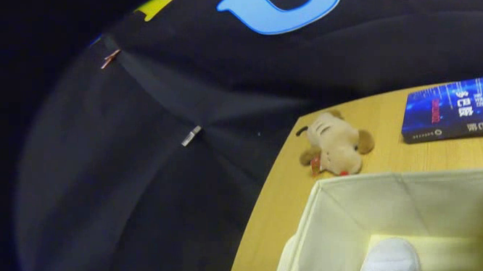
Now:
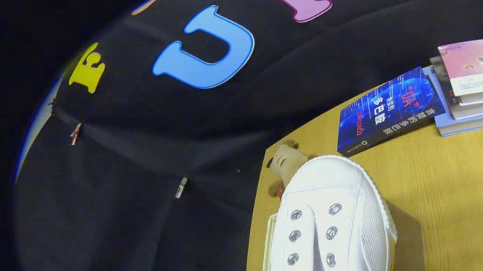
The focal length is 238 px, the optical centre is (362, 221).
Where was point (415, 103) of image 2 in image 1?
out of view
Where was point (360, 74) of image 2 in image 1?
[434, 65]
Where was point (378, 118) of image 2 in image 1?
[464, 110]
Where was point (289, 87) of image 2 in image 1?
[356, 55]
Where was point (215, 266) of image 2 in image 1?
[200, 234]
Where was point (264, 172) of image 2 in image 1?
[291, 140]
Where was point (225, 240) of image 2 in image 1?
[221, 207]
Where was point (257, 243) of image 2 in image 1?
[259, 220]
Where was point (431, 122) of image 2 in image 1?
out of view
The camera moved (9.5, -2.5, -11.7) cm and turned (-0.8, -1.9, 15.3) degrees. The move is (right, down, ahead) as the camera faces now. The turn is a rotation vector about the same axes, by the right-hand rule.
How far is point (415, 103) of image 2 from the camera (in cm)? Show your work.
Match in image 1: out of view, so can't triangulate
Depth by eye ~ 40.8 cm
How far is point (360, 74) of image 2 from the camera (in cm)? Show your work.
Match in image 1: (434, 65)
Lens distortion: too large to triangulate
Depth by eye ~ 60.8 cm
